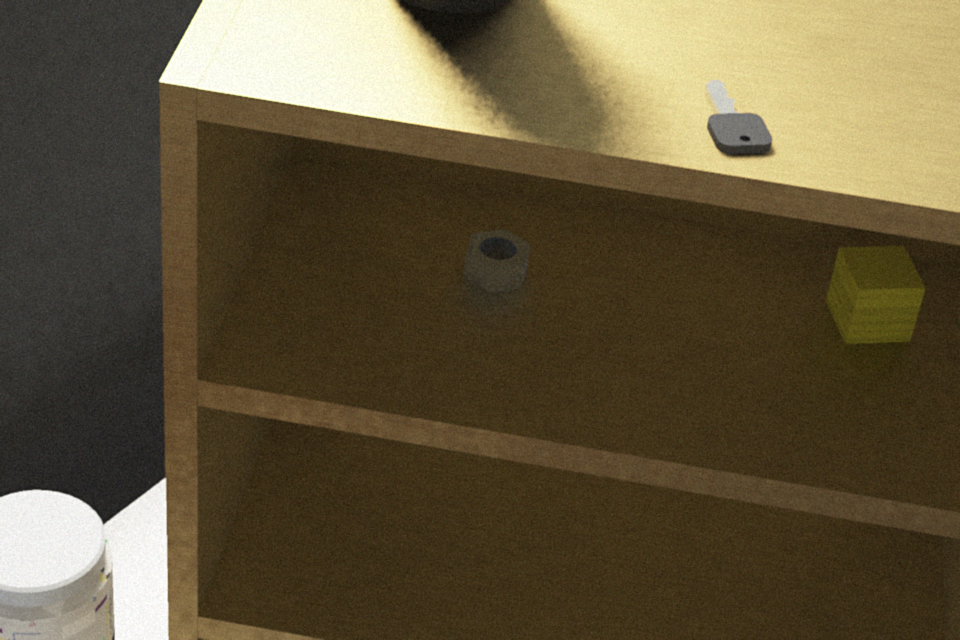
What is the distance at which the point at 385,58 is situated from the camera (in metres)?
0.766

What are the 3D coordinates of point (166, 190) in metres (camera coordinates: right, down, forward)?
(-0.118, -0.049, 0.770)

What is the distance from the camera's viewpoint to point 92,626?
114.3 cm

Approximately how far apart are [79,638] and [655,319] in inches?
16.95

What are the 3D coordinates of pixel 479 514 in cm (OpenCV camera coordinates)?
(0.0, 9.3, 97.9)

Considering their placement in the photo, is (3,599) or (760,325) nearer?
(760,325)

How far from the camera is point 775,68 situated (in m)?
0.785

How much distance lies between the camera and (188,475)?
860mm

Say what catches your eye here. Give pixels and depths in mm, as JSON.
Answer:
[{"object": "cube", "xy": [875, 294], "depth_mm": 866}]

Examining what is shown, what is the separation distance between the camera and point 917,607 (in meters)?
0.956

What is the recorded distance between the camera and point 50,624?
1.119 metres

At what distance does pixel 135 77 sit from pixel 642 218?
21.04 inches

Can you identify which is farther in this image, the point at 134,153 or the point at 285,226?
the point at 134,153

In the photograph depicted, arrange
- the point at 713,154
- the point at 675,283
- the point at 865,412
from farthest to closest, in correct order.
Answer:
the point at 675,283, the point at 865,412, the point at 713,154

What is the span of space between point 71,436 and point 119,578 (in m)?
0.192

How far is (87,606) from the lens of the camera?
1.129 meters

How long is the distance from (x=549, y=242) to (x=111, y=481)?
72.5cm

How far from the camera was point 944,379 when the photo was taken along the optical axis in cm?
86.8
